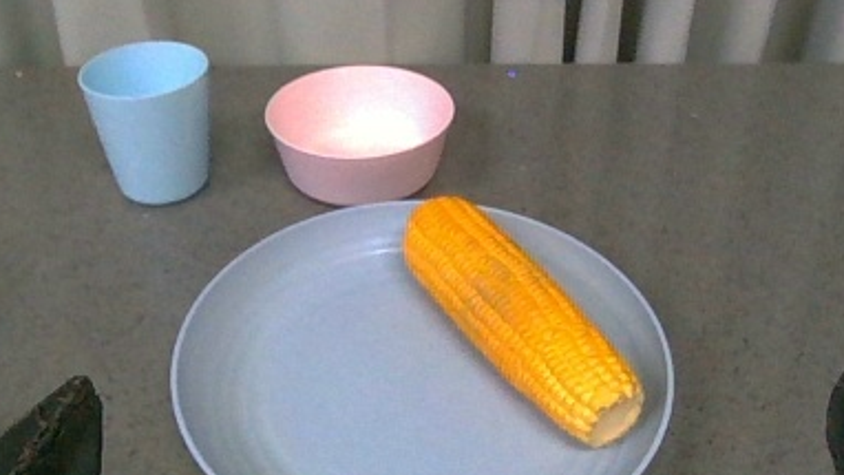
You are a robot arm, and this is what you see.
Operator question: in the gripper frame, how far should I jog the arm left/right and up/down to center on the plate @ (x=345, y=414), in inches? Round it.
It's 1 in left and 9 in down in the gripper's frame.
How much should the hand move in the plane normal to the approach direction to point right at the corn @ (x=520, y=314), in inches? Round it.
The sideways and vertical offset from the gripper's axis to the corn @ (x=520, y=314) is 2 in right and 7 in down.
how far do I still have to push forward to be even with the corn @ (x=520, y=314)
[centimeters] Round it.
About 24 cm.
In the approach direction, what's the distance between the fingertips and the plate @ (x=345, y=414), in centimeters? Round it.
The plate @ (x=345, y=414) is 23 cm ahead.
